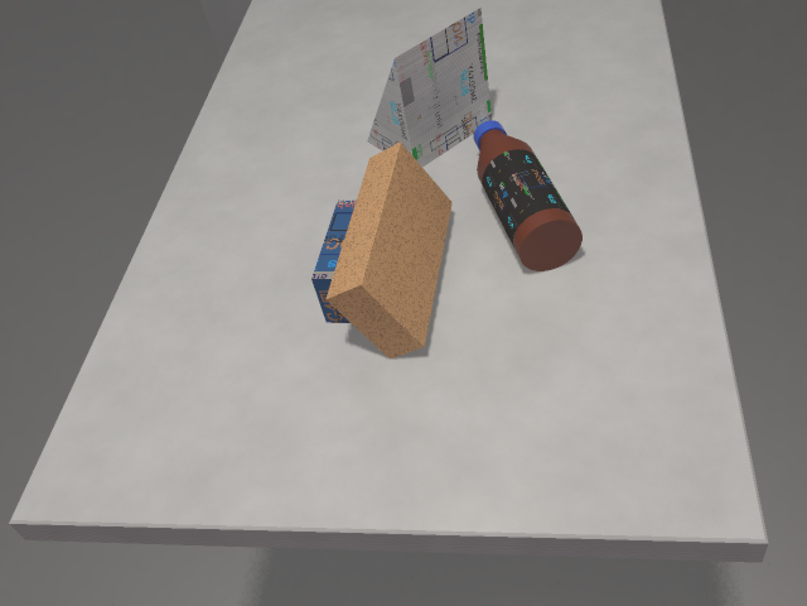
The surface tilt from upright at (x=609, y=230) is 90°.
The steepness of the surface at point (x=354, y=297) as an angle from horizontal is 90°.
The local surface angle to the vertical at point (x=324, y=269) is 90°.
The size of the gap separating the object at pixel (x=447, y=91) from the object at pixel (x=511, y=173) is 3.5 cm.
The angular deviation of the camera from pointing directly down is 44°.
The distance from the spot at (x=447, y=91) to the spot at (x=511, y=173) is 13.2 cm.
